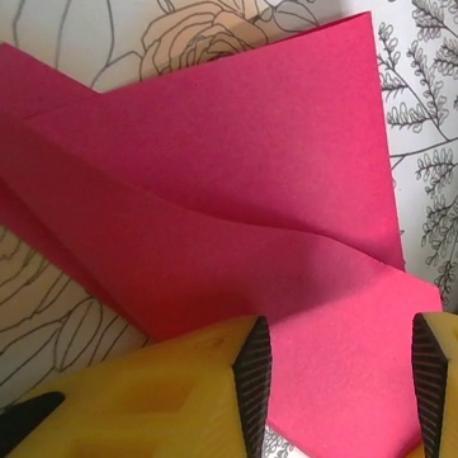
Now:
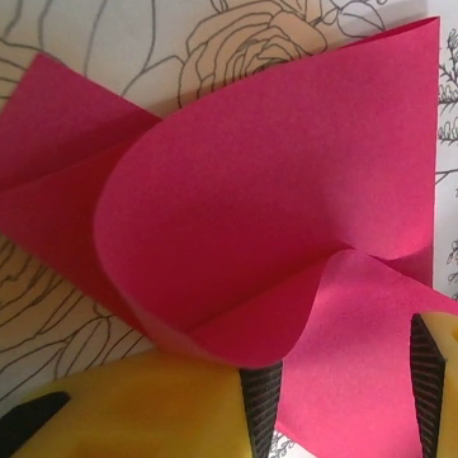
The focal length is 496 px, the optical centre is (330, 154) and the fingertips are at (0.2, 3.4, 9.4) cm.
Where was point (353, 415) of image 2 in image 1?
[343, 409]
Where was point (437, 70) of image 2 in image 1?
[375, 59]
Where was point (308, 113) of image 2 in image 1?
[261, 99]
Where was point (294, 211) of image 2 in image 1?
[261, 189]
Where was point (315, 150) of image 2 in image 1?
[272, 133]
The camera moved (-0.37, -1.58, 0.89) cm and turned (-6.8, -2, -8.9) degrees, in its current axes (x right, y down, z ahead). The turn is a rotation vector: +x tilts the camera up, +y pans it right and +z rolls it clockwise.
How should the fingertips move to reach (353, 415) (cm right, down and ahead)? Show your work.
Match in image 1: (343, 409)
Lens distortion: small
Corrected for the turn = (343, 409) rotated by (6.8, 2, 8.9) degrees = (326, 339)
Shift in y = 339 - 415 = -76 px
Pixels from centre = 339 - 154 = 185 px
Depth = (focal length * move down - pixels from centre * move ahead) / shift = (496 * (-1.58) - 185 * 0.89) / (-76) = (-783.68 - 164.65) / (-76) = -948.33 / (-76) = 12.5 cm
Right of the camera = (x - centre x) * depth / focal length = (353 - 330) * 12.5 / 496 = 0.6 cm
Down from the camera = (y - centre y) * depth / focal length = (415 - 154) * 12.5 / 496 = 6.6 cm
Offset = (right, down, depth) - fingertips = (0.6, 6.6, 12.5) - (0.2, 3.4, 9.4) = (0.4, 3.2, 3.1) cm
Would closing now pinch that exact spot? no
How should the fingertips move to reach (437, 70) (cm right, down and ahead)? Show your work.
Match in image 1: (375, 59)
Lens distortion: small
Corrected for the turn = (375, 59) rotated by (6.8, 2, 8.9) degrees = (413, 6)
Shift in y = 6 - 70 = -64 px
Pixels from centre = 6 - 154 = -148 px
Depth = (focal length * move down - pixels from centre * move ahead) / shift = (496 * (-1.58) - (-148) * 0.89) / (-64) = (-783.68 - (-131.72)) / (-64) = -651.96 / (-64) = 10.2 cm
Right of the camera = (x - centre x) * depth / focal length = (437 - 330) * 10.2 / 496 = 2.2 cm
Down from the camera = (y - centre y) * depth / focal length = (70 - 154) * 10.2 / 496 = -1.7 cm
Offset = (right, down, depth) - fingertips = (2.2, -1.7, 10.2) - (0.2, 3.4, 9.4) = (2.0, -5.1, 0.8) cm
Would closing now pinch that exact spot? no
